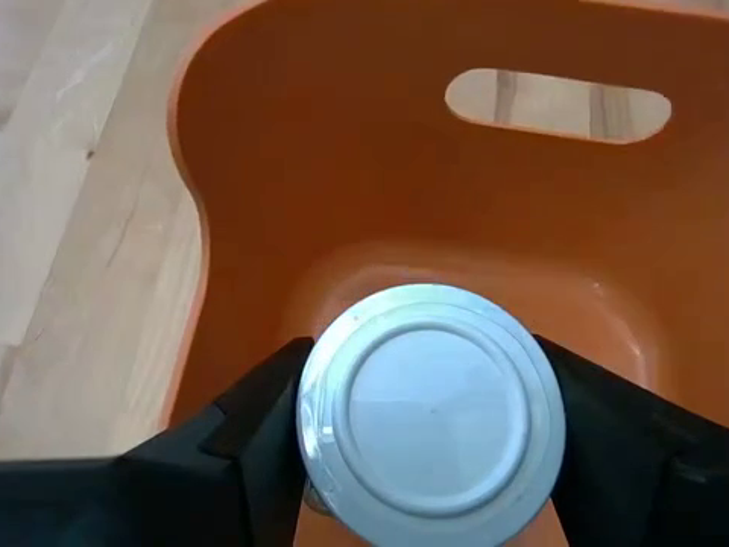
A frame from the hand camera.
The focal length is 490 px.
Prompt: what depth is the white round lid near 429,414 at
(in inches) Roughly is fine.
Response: 3 in.

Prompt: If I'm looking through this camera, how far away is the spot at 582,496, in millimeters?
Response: 76 mm.

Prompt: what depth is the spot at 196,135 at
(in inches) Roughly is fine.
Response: 5 in.

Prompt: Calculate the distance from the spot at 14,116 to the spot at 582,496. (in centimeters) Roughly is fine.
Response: 29 cm.

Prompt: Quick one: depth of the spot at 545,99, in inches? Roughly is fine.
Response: 10 in.

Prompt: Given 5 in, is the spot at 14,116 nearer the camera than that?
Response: No.

